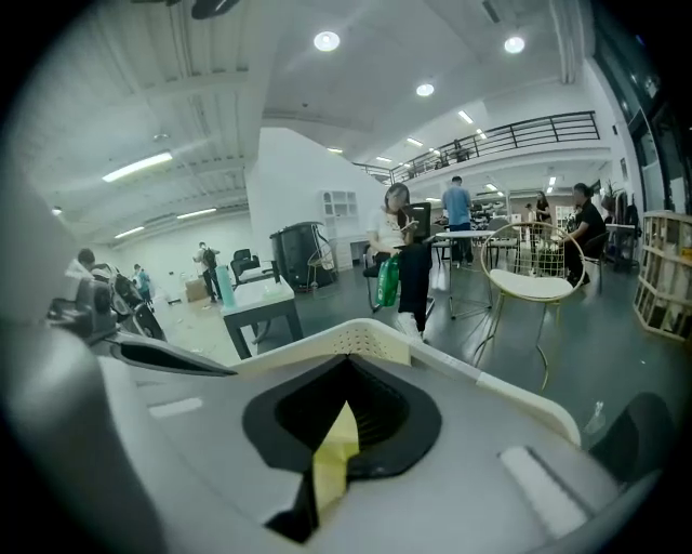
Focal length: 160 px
i need the depth for the point at <319, 238>
Tell me briefly.

Maybe 2.54 m.

I'd like to know the distance between the point at <307, 281> and the point at <247, 357>. Tell me briefly.

My estimate is 1.69 m.

Estimate the camera's range to the point at <296, 304>. Tell me briefly.

Its depth is about 2.06 m.

